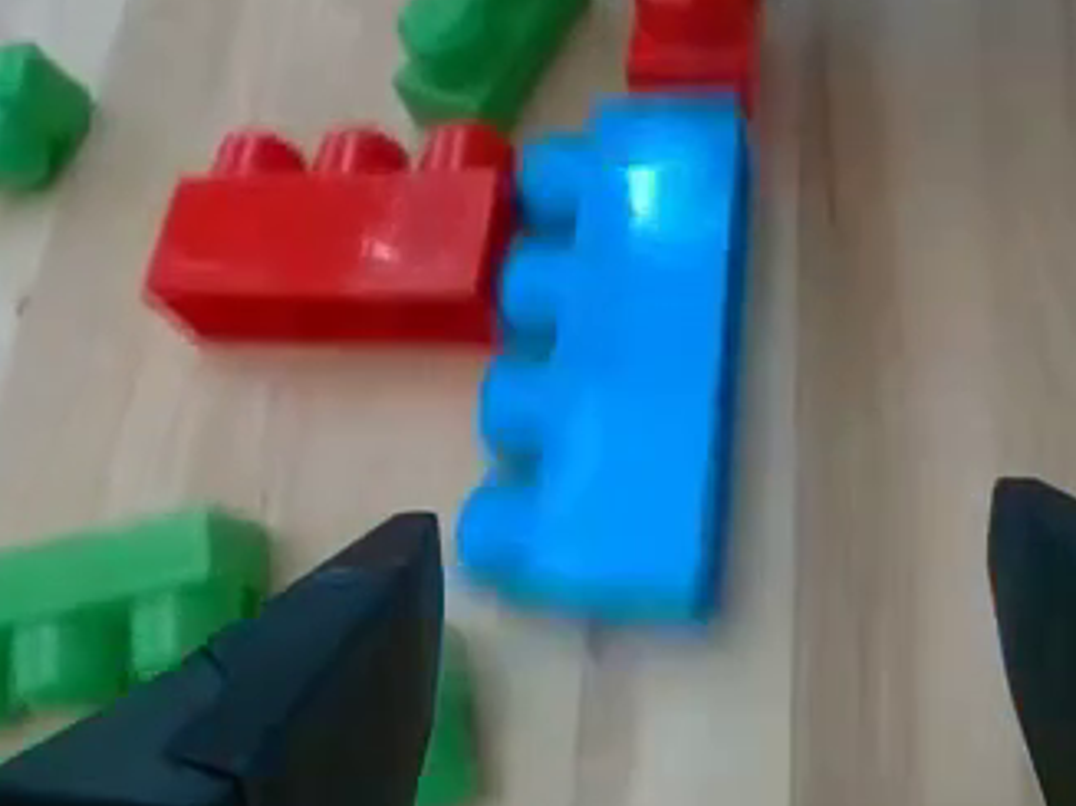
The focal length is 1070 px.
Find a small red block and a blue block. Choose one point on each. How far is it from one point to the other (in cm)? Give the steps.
Small red block: at (340, 251), depth ≈ 27.6 cm
Blue block: at (590, 534), depth ≈ 23.0 cm
Difference across the image ≈ 9.2 cm
Depth difference = 27.6 − 23.0 = 4.6 cm
Straight-line distance = √(difference across the image² + depth difference²) = √(9.2² + 4.6²) = 10.3 cm
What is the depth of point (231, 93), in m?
0.351
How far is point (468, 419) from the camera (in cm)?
28.3
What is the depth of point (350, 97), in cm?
34.0
